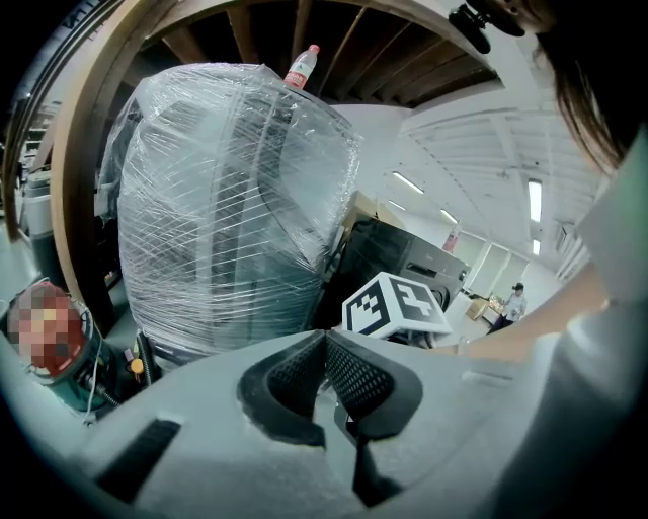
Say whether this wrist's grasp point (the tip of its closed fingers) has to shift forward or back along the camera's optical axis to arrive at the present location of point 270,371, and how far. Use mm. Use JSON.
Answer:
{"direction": "back", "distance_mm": 50}

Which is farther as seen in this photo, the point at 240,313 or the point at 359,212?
the point at 359,212

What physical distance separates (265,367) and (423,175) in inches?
182.95

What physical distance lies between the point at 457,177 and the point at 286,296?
411.4cm

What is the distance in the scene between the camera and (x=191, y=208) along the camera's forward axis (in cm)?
24.5

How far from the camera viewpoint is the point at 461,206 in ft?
11.759

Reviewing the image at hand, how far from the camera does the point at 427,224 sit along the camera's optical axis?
5.359 m

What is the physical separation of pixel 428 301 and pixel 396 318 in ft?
0.187

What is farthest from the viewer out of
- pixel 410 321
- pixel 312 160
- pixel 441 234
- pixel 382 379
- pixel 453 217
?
pixel 441 234

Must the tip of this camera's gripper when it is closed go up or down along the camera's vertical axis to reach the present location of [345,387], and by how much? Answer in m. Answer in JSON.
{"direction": "down", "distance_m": 0.030}

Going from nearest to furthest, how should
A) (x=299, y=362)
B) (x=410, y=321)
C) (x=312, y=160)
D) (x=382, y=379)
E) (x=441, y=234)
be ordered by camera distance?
(x=382, y=379) → (x=299, y=362) → (x=410, y=321) → (x=312, y=160) → (x=441, y=234)

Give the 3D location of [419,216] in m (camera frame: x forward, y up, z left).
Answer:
(5.430, 1.542, -3.795)

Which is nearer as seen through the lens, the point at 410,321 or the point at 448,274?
the point at 410,321

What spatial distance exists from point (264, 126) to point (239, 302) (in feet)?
1.350

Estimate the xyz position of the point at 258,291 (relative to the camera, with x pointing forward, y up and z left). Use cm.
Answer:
(37.3, -9.4, 16.9)

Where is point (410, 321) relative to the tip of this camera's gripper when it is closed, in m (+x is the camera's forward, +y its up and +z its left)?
(0.001, -0.002, -0.063)

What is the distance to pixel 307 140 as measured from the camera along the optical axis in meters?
0.286

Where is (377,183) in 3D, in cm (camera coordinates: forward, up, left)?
(185.5, 93.9, -69.7)

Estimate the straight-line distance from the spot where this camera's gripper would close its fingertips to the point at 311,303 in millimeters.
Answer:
403

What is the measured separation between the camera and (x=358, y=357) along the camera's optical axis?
72 millimetres

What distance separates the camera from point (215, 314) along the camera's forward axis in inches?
13.64

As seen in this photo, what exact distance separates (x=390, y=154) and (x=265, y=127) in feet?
6.773

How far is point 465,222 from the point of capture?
14.405 feet

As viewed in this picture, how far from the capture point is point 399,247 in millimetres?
562

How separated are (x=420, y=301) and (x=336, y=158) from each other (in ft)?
1.174

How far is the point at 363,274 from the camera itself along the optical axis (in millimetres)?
753
